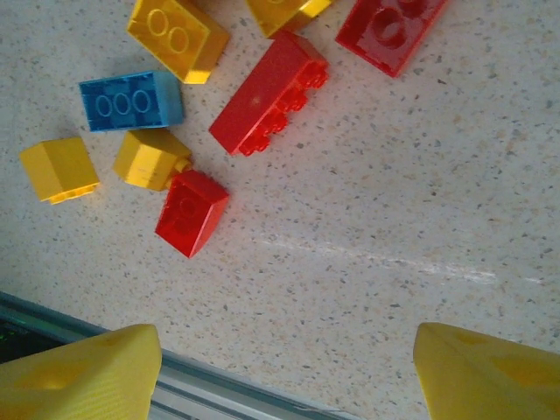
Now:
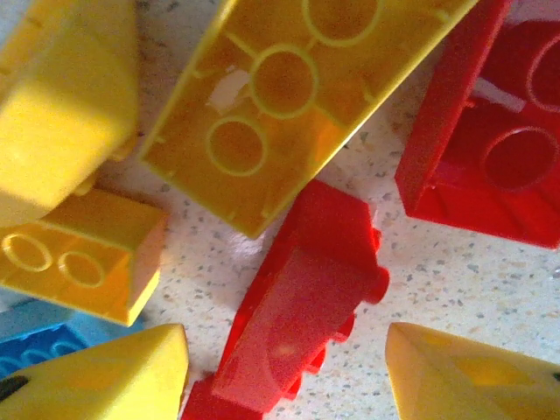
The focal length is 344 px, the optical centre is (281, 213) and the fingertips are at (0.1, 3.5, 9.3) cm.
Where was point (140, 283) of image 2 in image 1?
[201, 61]
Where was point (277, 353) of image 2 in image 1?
[251, 102]
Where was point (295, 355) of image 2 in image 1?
[259, 104]
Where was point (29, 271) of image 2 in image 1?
[152, 34]
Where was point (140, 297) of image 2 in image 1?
[196, 73]
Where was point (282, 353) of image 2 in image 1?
[253, 101]
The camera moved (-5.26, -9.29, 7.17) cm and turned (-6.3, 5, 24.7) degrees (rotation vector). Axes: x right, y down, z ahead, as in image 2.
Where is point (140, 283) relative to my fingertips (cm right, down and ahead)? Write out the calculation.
Same point in image 1: (201, 61)
Lens distortion: small
Without the rotation = (201, 61) rotated by (6.3, -5, -24.7) degrees = (94, 68)
Disparity in y = 68 - 283 = -215 px
Pixels from centre = 68 - 213 = -145 px
Depth = (focal length * move down - pixels from centre * move ahead) / disparity = (344 * (-9.29) - (-145) * 7.17) / (-215) = (-3195.76 - (-1039.65)) / (-215) = -2156.11 / (-215) = 10.0 cm
Right of the camera = (x - centre x) * depth / focal length = (140 - 281) * 10.0 / 344 = -4.1 cm
Down from the camera = (y - centre y) * depth / focal length = (283 - 213) * 10.0 / 344 = 2.0 cm
From the fingertips = (right, down, depth) - fingertips = (-4.1, 2.0, 10.0) - (0.1, 3.5, 9.3) = (-4.2, -1.5, 0.7) cm
If I closed now, would that point be between the fingertips? maybe
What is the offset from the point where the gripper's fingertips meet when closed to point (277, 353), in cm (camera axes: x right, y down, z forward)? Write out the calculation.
Same point in image 1: (251, 102)
Lens distortion: small
Without the rotation = (251, 102) rotated by (6.3, -5, -24.7) degrees = (165, 88)
Disparity in y = 88 - 353 = -265 px
Pixels from centre = 88 - 213 = -125 px
Depth = (focal length * move down - pixels from centre * move ahead) / disparity = (344 * (-9.29) - (-125) * 7.17) / (-265) = (-3195.76 - (-896.25)) / (-265) = -2299.51 / (-265) = 8.7 cm
Right of the camera = (x - centre x) * depth / focal length = (277 - 281) * 8.7 / 344 = -0.1 cm
Down from the camera = (y - centre y) * depth / focal length = (353 - 213) * 8.7 / 344 = 3.5 cm
From the fingertips = (right, down, depth) - fingertips = (-0.1, 3.5, 8.7) - (0.1, 3.5, 9.3) = (-0.2, 0.0, -0.6) cm
If I closed now, would that point be between the fingertips? yes
